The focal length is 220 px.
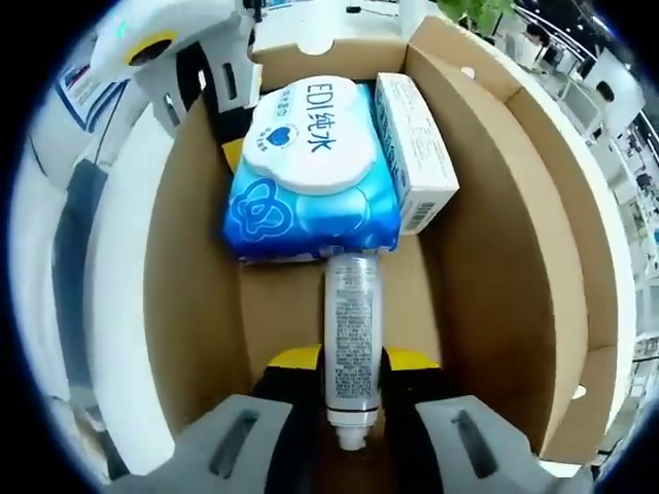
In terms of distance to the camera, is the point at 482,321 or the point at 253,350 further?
the point at 253,350

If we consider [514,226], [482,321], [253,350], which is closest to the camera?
[514,226]

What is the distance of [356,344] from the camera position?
0.095m

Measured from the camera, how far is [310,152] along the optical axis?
9.9 cm

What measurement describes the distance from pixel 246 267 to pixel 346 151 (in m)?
0.103

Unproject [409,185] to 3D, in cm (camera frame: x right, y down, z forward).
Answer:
(3.0, -3.0, 9.4)

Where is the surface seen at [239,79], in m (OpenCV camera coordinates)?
(-0.063, -0.103, 0.088)

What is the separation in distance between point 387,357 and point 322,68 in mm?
202

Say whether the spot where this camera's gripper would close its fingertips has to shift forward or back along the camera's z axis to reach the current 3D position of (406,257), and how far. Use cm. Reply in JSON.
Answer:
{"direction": "forward", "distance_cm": 2.0}

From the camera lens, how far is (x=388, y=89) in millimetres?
115

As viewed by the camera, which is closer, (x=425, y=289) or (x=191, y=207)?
(x=191, y=207)

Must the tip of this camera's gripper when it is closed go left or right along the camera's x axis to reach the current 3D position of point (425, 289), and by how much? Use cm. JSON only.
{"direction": "right", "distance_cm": 4.6}

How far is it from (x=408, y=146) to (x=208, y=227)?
11.9cm

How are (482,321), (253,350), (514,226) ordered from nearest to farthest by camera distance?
(514,226), (482,321), (253,350)

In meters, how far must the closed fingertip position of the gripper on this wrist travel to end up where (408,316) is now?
0.035

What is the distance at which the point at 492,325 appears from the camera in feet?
0.288

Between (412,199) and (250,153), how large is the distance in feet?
0.288

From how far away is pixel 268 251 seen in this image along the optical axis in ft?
0.365

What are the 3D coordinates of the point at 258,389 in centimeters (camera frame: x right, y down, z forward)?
(-3.1, 5.1, 6.4)

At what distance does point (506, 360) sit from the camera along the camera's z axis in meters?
0.075

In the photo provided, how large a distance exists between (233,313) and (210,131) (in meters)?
0.121

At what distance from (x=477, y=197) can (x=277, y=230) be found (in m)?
0.103

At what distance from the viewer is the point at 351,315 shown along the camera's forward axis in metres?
0.098

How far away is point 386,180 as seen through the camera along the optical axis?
0.104 metres

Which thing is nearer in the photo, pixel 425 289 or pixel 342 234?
pixel 342 234

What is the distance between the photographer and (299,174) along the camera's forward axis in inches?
3.79

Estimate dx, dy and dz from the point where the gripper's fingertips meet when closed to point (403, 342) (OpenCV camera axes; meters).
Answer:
(0.028, 0.005, 0.004)
